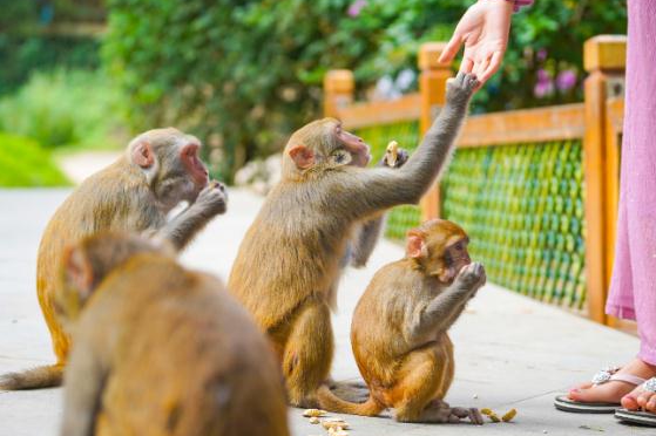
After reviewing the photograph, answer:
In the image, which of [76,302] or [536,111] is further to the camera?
[536,111]

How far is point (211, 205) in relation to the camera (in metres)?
4.13

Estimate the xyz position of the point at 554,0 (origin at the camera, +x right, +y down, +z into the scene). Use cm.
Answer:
(167, -160, 848)

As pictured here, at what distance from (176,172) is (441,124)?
1.03 m

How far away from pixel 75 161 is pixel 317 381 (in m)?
18.9

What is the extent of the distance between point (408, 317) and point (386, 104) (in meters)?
6.43

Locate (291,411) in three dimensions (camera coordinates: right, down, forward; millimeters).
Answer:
(-128, 682, 4063)

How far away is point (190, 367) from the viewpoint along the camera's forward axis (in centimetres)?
217

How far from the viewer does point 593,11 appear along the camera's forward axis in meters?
8.90

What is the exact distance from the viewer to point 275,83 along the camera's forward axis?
1309 centimetres

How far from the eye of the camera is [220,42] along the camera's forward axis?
13.0 metres

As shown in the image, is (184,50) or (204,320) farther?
(184,50)

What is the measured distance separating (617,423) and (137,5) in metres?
9.93

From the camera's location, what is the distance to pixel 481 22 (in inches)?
168

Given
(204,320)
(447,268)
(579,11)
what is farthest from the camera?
(579,11)

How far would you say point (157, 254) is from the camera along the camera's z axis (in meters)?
2.39

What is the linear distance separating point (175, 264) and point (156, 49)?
11553 millimetres

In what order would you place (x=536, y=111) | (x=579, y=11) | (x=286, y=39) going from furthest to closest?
(x=286, y=39) → (x=579, y=11) → (x=536, y=111)

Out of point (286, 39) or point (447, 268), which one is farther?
point (286, 39)

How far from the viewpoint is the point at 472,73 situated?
170 inches

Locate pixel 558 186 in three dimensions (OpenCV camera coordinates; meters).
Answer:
(1.47, -0.20, 7.36)

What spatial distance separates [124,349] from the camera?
223cm

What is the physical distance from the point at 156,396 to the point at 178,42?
11330mm
